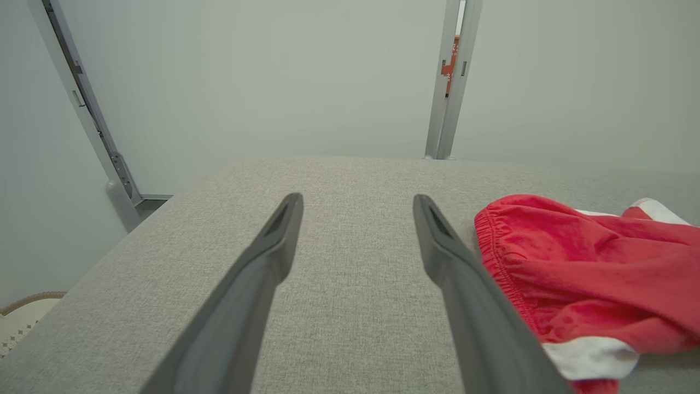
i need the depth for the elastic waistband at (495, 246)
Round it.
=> 23 cm
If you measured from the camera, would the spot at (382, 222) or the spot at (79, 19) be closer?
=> the spot at (382, 222)
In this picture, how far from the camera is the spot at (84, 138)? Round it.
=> 59 cm
